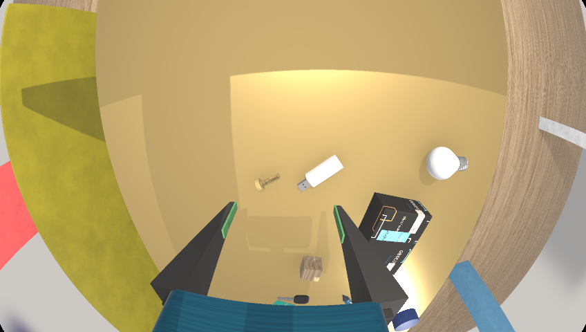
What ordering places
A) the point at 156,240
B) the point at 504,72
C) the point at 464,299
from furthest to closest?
the point at 464,299
the point at 156,240
the point at 504,72

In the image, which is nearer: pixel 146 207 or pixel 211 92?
pixel 211 92

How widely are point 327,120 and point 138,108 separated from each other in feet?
0.691

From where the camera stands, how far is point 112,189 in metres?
0.325

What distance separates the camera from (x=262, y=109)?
18.7 cm

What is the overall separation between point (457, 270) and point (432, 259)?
178.6cm

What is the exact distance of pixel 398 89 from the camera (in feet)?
0.576

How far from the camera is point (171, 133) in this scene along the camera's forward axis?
0.644 feet

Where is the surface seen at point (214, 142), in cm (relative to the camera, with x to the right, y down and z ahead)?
(-8.0, -2.4, 20.0)

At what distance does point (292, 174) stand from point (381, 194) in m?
0.102

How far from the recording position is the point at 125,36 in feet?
0.495

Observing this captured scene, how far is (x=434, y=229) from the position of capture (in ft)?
0.789

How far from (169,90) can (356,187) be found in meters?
0.224

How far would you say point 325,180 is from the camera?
213 mm

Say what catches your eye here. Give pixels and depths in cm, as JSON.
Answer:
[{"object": "cube", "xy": [311, 268], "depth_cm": 23.4}, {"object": "cap", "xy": [405, 319], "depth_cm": 30.7}, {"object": "key", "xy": [296, 299], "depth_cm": 29.1}, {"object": "box", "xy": [394, 227], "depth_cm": 19.3}, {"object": "bulb", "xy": [444, 163], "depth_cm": 16.9}, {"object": "bolt", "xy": [265, 182], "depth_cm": 20.6}]

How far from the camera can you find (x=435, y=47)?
0.155 metres

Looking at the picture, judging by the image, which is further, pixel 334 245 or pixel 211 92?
pixel 334 245

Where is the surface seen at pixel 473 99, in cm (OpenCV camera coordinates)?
(21.6, -7.9, 17.2)
